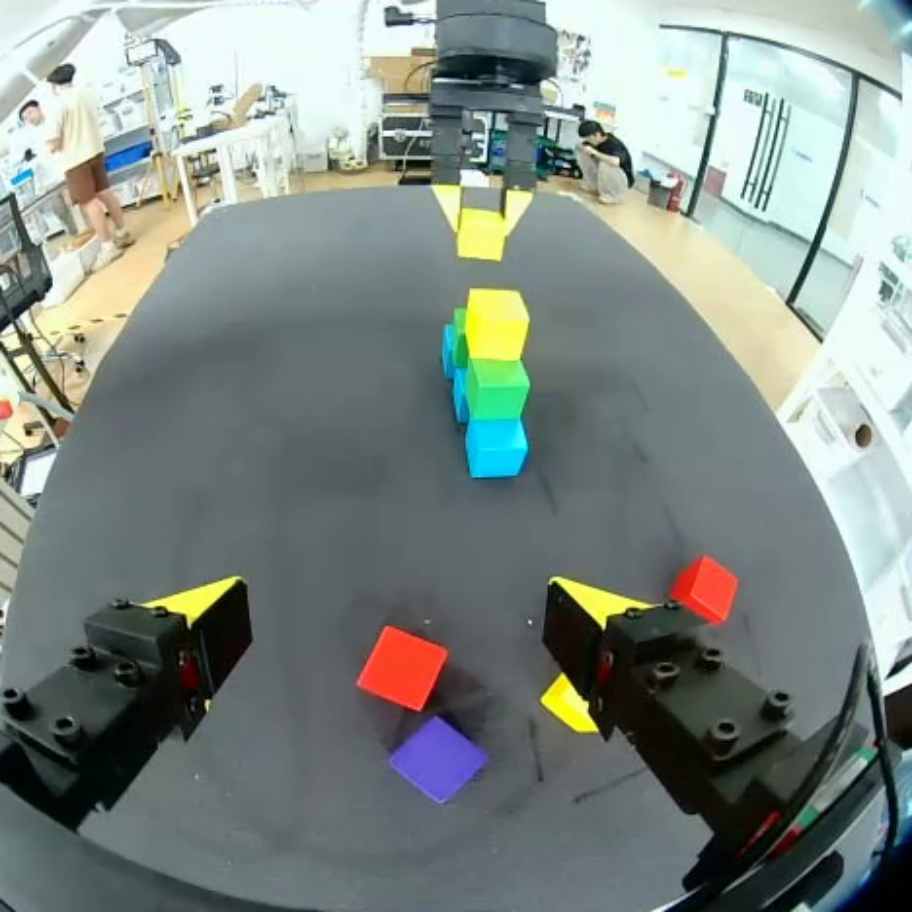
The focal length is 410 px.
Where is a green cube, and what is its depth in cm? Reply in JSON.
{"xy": [497, 384], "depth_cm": 22.4}
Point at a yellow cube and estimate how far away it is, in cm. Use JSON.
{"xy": [497, 318], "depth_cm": 21.4}
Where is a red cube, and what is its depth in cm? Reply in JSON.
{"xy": [402, 669], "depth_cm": 15.7}
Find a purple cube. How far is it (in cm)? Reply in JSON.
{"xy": [435, 757], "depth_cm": 13.0}
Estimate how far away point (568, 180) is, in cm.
329.9
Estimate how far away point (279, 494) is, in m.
0.245
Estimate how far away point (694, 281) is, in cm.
210.8
